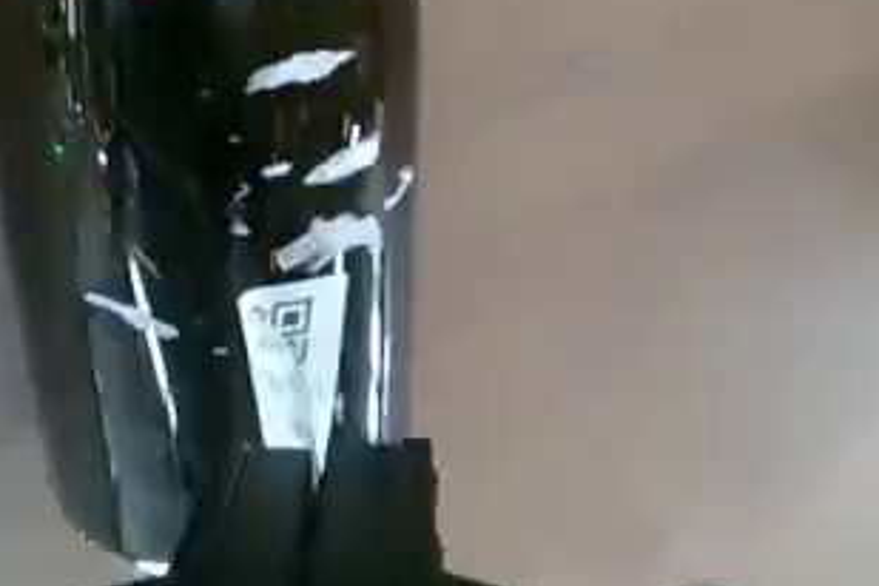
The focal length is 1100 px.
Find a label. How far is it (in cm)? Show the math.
Location: (291, 320)
Edges: (251, 369), (337, 369)
Size in pixels = 337 - 251 = 86 px
Physical size ~ 1.7 cm
Depth = focal length * physical size / size in pixels = 1100 * 1.7 / 86 = 21.7 cm
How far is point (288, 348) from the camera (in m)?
0.203
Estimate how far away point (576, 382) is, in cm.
37.7
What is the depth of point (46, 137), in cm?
18.9
